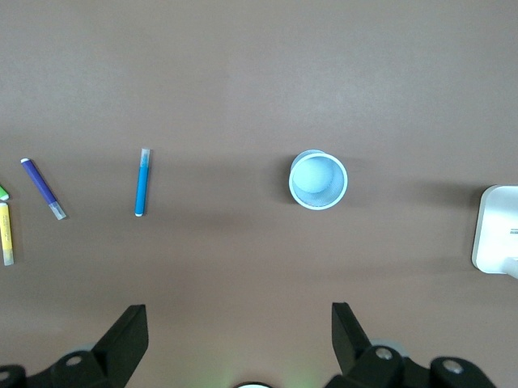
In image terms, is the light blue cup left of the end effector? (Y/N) N
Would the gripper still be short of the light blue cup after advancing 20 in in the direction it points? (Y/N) N
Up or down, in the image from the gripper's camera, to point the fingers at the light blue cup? Up
